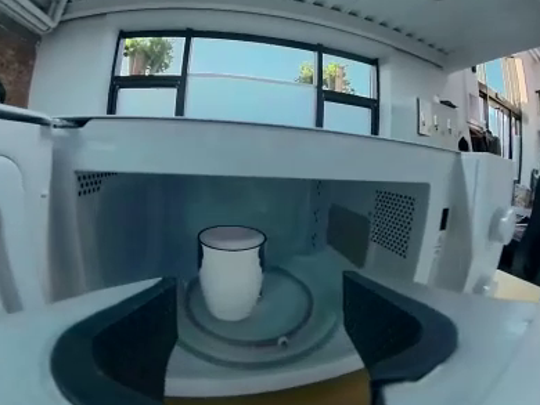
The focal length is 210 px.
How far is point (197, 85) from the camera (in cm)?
229.4
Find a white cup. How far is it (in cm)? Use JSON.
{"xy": [231, 271], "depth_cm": 19.1}
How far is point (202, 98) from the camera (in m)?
2.318
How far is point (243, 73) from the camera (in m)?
2.341
